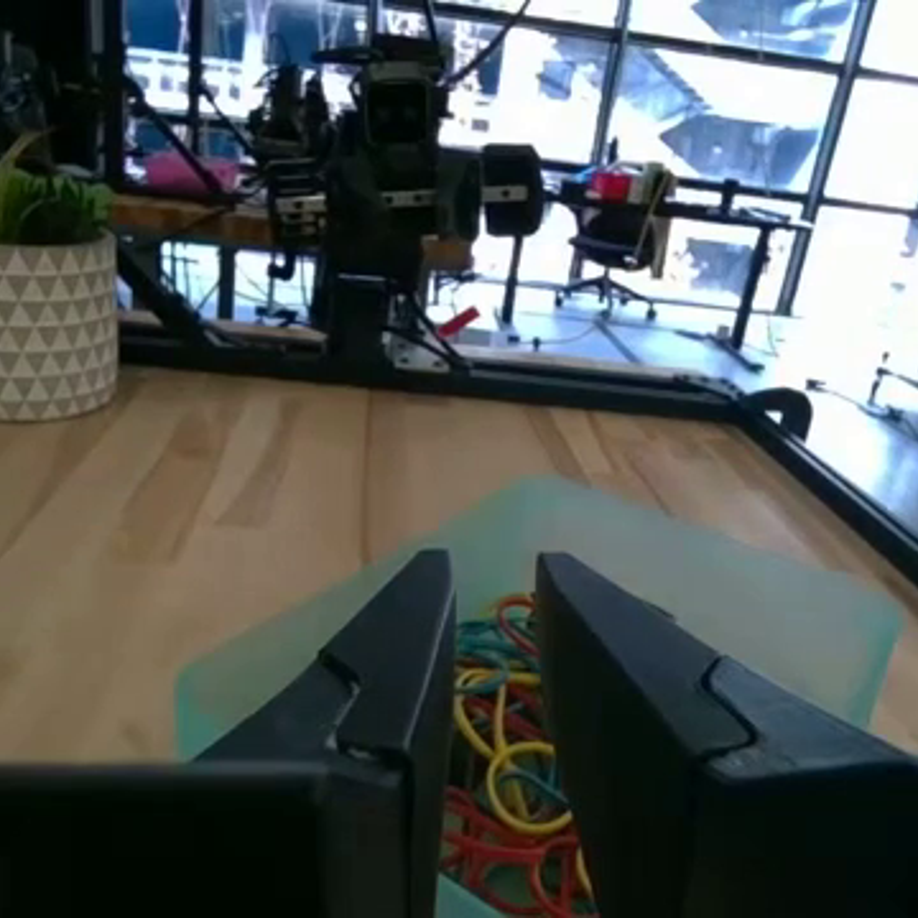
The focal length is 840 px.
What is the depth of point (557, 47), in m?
4.316
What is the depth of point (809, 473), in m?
0.662
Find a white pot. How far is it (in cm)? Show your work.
Pixel: (21, 348)
Edge pixels: (15, 246), (15, 419)
Apparent span = 419 - 246 = 173 px
True span ≈ 11.8 cm
Distance = focal length · true span / apparent span = 840 · 11.8 / 173 = 57.3 cm
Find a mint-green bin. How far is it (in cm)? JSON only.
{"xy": [781, 613], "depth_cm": 39.0}
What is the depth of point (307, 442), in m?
0.615
